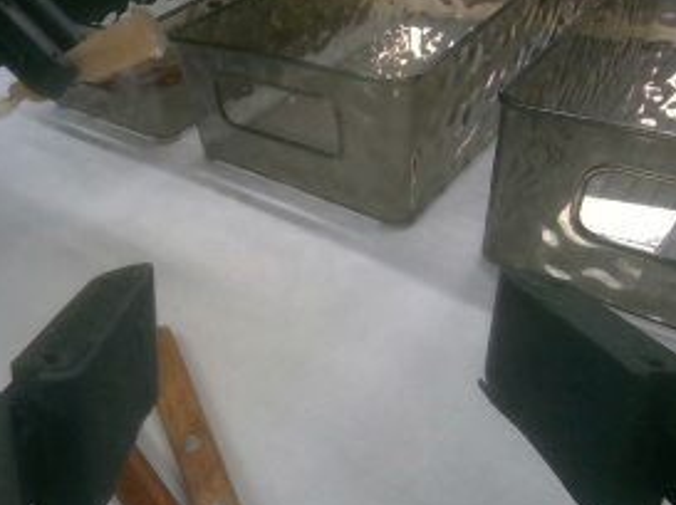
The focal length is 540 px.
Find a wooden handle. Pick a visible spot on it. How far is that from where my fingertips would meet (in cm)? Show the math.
Where the fingertips would meet: at (316, 294), depth ~ 11.2 cm
Wooden handle: at (214, 501), depth ~ 16.5 cm
Forward = object depth - fingertip depth = 16.5 - 11.2 = 5.3 cm
Right of the fingertips ~ -2.7 cm
Down from the fingertips ~ 6.7 cm
Distance = sqrt(forward**2 + right**2 + down**2) = sqrt(5.3**2 + (-2.7)**2 + 6.7**2) = 9.0 cm
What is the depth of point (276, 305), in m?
0.241
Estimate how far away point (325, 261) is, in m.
0.256
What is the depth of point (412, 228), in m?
0.264
